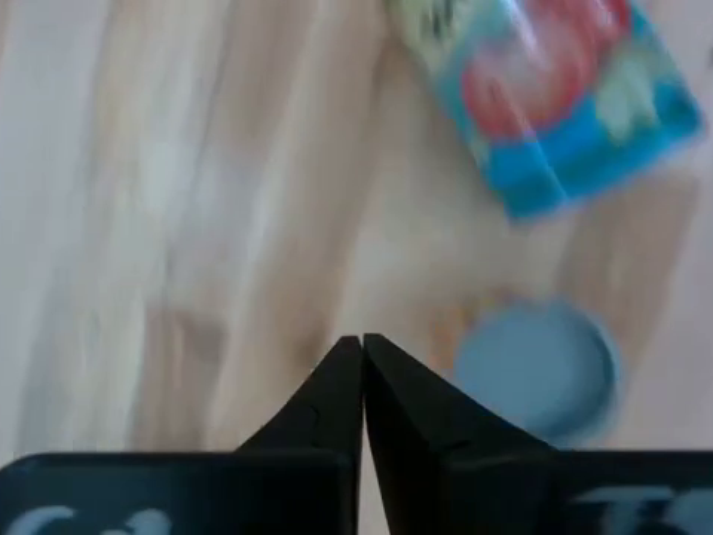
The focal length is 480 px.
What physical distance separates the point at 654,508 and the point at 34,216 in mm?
242

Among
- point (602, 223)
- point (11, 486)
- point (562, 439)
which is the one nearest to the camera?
point (11, 486)

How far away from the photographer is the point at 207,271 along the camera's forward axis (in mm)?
210

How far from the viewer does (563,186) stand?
16.0 centimetres

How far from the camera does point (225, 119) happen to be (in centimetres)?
20.6

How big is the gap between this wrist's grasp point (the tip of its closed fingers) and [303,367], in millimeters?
110

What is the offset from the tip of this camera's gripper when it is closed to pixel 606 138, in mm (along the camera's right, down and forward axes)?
(77, -60, 47)

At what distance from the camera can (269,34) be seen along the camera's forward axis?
20.4 centimetres

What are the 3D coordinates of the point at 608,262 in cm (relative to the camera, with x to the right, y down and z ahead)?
(10.7, -0.2, 21.5)

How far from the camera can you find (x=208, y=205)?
20.8 centimetres

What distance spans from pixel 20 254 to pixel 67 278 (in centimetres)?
2.5

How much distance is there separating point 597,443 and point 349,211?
0.150 meters

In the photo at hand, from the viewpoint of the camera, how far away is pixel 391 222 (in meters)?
0.211

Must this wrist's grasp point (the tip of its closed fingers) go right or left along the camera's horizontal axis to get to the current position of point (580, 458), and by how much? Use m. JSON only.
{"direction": "right", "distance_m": 0.016}

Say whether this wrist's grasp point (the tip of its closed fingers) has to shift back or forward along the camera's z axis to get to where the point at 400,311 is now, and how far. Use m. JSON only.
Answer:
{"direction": "forward", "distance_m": 0.104}

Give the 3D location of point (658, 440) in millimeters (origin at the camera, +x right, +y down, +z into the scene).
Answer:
(132, 76, 221)

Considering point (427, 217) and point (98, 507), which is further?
point (427, 217)

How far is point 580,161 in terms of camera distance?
158 mm

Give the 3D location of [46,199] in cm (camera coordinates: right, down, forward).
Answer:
(-14.1, -3.1, 20.6)

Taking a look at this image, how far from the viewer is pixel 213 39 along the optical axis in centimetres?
20.4

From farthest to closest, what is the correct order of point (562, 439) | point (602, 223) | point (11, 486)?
1. point (602, 223)
2. point (562, 439)
3. point (11, 486)

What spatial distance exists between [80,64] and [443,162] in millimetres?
165

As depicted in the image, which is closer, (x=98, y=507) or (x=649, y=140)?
(x=98, y=507)

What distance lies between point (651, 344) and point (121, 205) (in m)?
0.241

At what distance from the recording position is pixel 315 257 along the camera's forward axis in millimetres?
211

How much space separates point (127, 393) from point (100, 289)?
50 millimetres

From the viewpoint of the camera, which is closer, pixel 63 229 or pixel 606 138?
pixel 606 138
